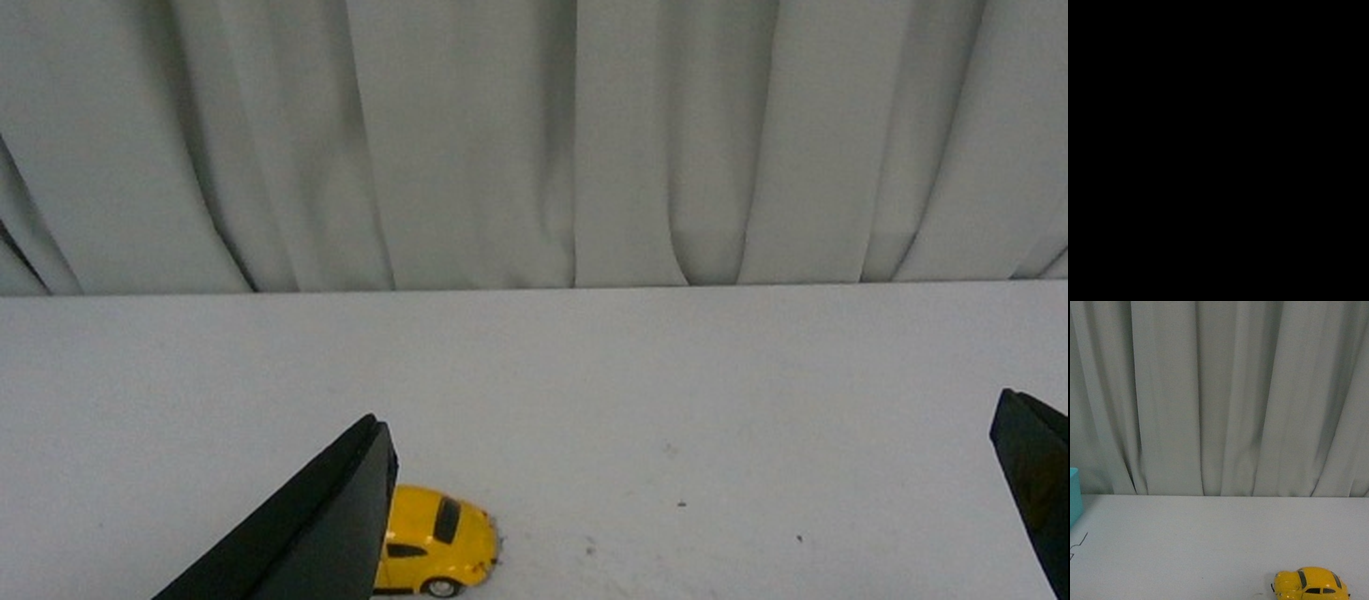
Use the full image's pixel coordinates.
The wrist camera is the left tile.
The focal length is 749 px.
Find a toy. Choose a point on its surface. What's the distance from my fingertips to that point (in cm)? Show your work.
Where the fingertips would meet: pixel (658, 420), depth ≈ 10.0 cm
Toy: pixel (435, 542), depth ≈ 32.6 cm
Ahead = object depth − fingertip depth = 32.6 − 10.0 = 22.6 cm
Right of the fingertips ≈ -8.0 cm
Down from the fingertips ≈ 10.5 cm
Total distance = √(ahead² + right² + down²) = √(22.6² + (-8.0)² + 10.5²) = 26.2 cm
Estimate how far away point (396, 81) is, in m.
0.44
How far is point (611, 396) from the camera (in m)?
0.50
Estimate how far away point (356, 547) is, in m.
0.09
